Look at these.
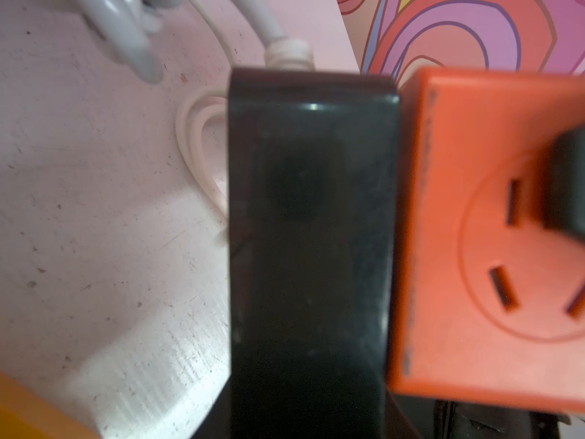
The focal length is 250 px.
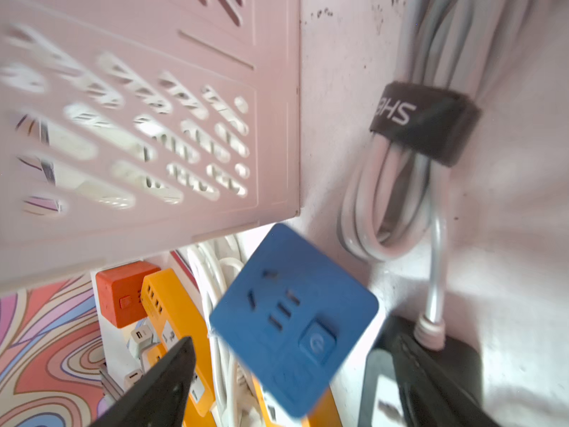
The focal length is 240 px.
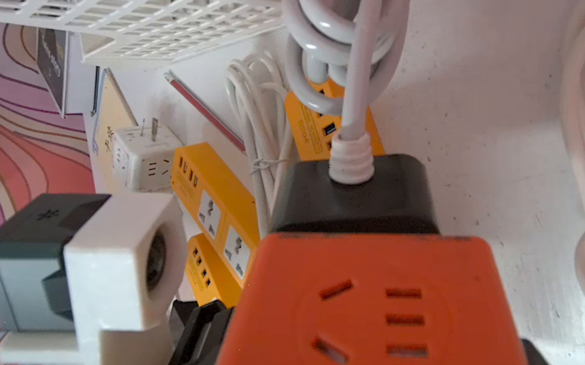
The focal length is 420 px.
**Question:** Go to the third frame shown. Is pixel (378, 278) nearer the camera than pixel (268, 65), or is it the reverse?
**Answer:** pixel (378, 278)

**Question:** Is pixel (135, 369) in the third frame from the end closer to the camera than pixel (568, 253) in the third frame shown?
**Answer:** Yes

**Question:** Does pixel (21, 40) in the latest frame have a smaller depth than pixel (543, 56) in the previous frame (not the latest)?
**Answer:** No

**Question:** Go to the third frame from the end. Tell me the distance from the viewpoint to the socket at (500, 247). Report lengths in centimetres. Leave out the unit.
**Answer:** 5.1

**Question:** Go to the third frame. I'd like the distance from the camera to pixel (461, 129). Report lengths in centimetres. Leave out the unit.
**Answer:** 22.3

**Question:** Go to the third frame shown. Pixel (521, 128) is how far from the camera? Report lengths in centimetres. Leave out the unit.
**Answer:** 19.5

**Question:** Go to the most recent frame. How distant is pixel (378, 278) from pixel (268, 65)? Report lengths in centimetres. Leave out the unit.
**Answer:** 28.3

